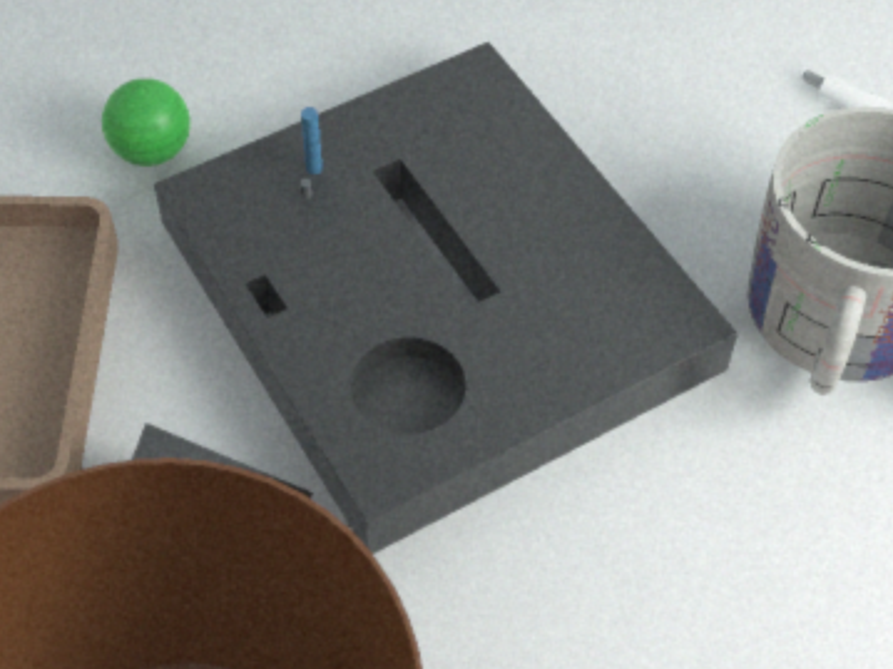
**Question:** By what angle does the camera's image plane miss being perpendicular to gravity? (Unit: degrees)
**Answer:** 35°

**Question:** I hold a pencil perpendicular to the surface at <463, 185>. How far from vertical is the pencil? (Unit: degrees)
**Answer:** 0°

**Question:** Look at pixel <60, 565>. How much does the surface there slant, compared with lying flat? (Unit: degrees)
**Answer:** 71°

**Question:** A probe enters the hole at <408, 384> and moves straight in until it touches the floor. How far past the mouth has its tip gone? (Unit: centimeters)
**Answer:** 1.4 cm

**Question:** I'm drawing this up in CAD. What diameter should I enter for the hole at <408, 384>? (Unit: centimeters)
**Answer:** 4.5 cm

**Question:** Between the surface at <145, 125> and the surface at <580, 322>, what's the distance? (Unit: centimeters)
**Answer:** 21.2 cm

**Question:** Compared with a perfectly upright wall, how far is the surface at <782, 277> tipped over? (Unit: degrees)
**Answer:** 2°

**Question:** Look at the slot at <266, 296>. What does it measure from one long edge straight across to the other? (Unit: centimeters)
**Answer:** 1.0 cm

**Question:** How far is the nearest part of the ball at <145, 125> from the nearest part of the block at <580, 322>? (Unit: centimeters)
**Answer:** 2.1 cm

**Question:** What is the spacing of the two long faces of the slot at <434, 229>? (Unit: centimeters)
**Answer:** 1.4 cm

